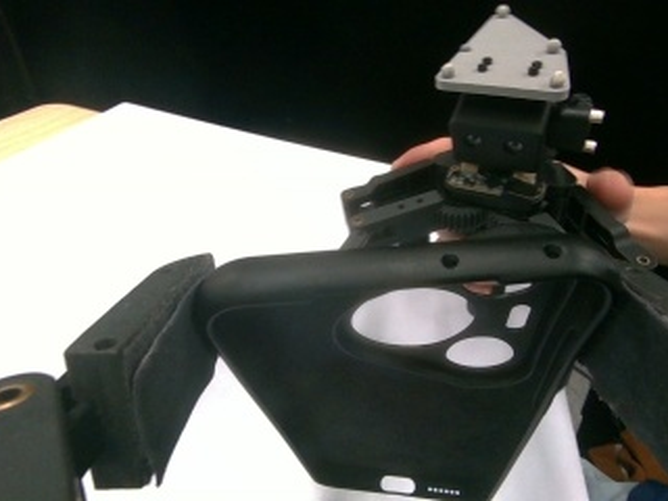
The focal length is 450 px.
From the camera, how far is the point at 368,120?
37.54 inches

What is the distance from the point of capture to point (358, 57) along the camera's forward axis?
2.910 ft

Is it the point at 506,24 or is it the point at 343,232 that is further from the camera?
the point at 343,232

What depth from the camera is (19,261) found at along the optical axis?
1.061 ft

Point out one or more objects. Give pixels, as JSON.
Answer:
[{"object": "phone case", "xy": [410, 385]}]

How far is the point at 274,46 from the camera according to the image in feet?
3.135

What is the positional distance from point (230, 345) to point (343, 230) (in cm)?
32.8

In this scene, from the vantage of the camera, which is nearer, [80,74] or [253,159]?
[253,159]

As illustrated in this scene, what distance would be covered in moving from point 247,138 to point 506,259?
19.74 inches

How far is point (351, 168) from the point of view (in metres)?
0.519

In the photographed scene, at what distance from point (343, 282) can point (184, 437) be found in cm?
19.8

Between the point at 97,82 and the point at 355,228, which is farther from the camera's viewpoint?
the point at 97,82

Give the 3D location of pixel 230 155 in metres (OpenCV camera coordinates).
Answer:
(-0.112, -0.104, 0.499)

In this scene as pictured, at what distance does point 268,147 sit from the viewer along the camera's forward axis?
1.749ft

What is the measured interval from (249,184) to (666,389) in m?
0.420

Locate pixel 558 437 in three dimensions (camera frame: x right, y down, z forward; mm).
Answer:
(136, 113, 267)

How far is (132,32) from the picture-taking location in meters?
1.101

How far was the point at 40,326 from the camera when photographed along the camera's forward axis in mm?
281
